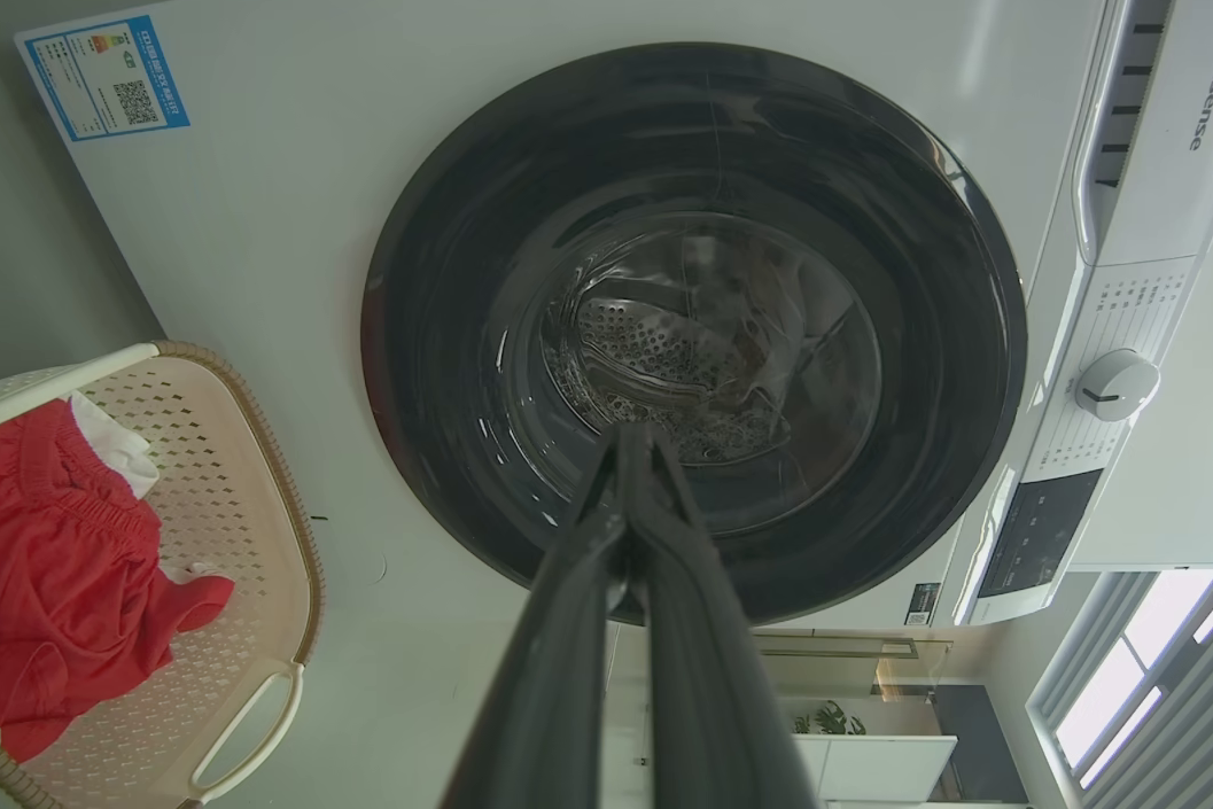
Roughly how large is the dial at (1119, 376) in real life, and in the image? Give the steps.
Real size ≈ 5.3 cm
Opposite edges: (1093, 415), (1136, 353)
Apparent size = √((1136 − 1093)² + (415 − 353)²) = 75 px
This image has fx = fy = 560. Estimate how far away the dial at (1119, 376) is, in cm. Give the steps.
Distance from the camera = focal length × real size ÷ apparent size = 560 × 5.3 ÷ 75 = 39.6 cm
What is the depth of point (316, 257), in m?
0.408
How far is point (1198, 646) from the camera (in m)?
1.872
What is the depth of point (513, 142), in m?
0.336
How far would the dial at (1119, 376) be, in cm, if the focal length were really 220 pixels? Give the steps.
Distance from the camera = focal length × real size ÷ apparent size = 220 × 5.3 ÷ 75 = 15.5 cm
